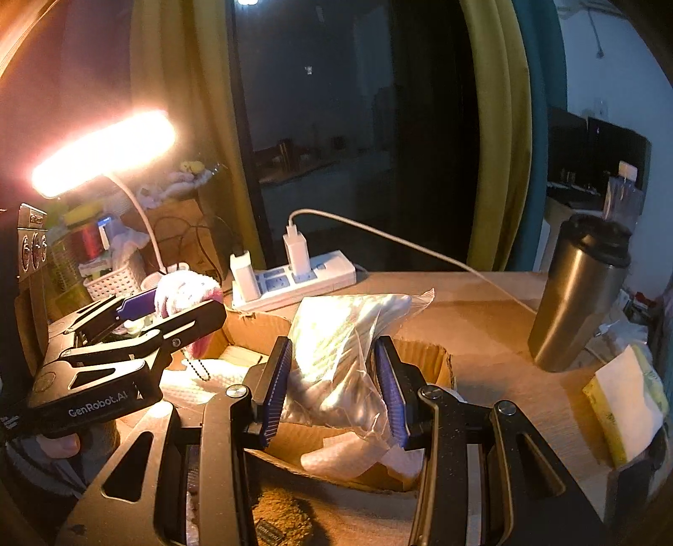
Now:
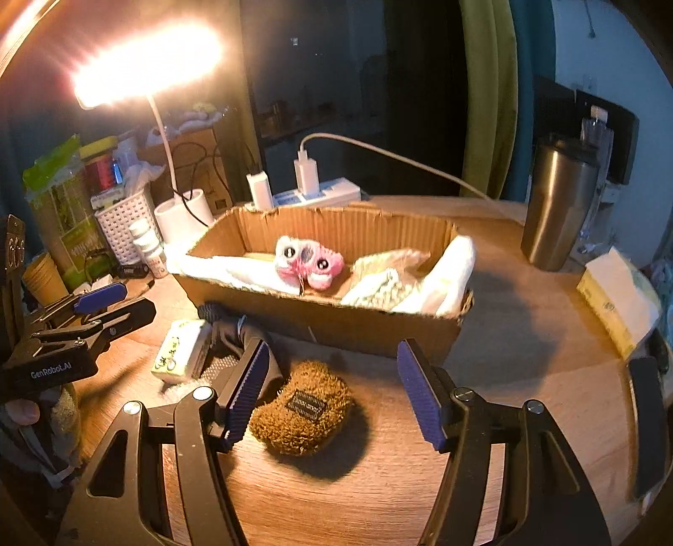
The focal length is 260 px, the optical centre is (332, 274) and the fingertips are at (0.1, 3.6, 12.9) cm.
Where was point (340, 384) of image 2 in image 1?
[301, 517]
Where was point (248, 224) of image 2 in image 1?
[227, 320]
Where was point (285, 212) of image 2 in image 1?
[261, 318]
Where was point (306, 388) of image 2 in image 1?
[269, 518]
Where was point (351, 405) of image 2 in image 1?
[309, 536]
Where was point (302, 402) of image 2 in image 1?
[264, 530]
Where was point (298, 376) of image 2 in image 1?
[264, 505]
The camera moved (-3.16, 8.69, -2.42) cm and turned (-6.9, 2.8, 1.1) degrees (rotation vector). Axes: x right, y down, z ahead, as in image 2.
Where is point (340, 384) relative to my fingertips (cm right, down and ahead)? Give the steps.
Same point in image 1: (301, 517)
Lens distortion: too large to triangulate
Estimated depth ~ 17.0 cm
Right of the camera ~ 0.5 cm
Down from the camera ~ 7.7 cm
From the fingertips = (right, down, depth) - fingertips = (0.5, 7.7, 17.0) - (0.1, 3.6, 12.9) = (0.4, 4.1, 4.1) cm
Between the fingers? no
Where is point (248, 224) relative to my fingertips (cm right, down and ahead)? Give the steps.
Same point in image 1: (227, 320)
Lens distortion: too large to triangulate
Estimated depth ~ 31.1 cm
Right of the camera ~ -10.6 cm
Down from the camera ~ -6.4 cm
From the fingertips = (right, down, depth) - fingertips = (-10.6, -6.4, 31.1) - (0.1, 3.6, 12.9) = (-10.7, -10.0, 18.2) cm
Between the fingers? no
